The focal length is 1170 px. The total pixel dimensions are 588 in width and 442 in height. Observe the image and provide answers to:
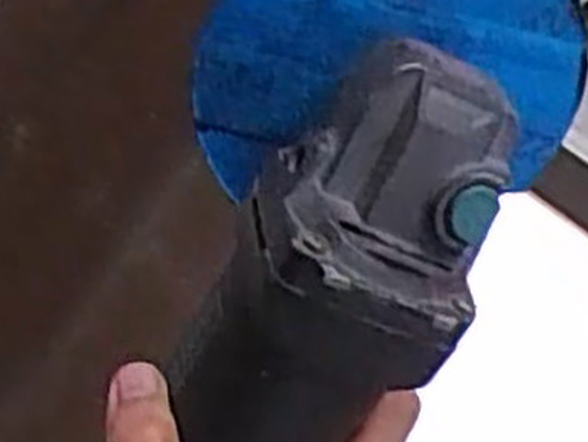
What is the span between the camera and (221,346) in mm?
369

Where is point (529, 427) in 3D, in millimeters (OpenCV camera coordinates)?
(142, 124, 708)

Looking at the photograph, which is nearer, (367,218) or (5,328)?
(367,218)

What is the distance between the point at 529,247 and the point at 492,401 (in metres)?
0.10

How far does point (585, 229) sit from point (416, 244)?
1.361ft

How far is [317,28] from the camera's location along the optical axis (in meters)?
0.38

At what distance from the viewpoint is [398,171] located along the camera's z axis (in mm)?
338

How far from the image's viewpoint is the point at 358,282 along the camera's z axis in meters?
0.33

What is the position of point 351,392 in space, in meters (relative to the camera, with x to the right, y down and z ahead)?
(0.018, 0.053, 0.359)

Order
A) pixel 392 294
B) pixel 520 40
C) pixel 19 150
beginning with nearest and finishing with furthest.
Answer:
pixel 392 294
pixel 520 40
pixel 19 150

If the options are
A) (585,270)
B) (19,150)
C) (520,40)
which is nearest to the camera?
(520,40)

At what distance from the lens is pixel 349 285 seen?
0.33 meters

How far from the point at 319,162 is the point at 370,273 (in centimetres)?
3.8

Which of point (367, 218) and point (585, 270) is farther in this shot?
point (585, 270)

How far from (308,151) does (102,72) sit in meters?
0.53

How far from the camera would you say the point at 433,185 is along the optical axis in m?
0.34

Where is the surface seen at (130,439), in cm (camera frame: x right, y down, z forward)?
(-5.1, 6.8, 36.4)

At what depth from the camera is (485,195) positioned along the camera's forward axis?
0.35 m

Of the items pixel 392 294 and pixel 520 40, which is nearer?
pixel 392 294

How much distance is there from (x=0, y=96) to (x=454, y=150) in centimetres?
56.8

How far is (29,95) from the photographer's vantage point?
2.774ft

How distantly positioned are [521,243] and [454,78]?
40.8 cm

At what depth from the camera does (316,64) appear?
38.4 cm
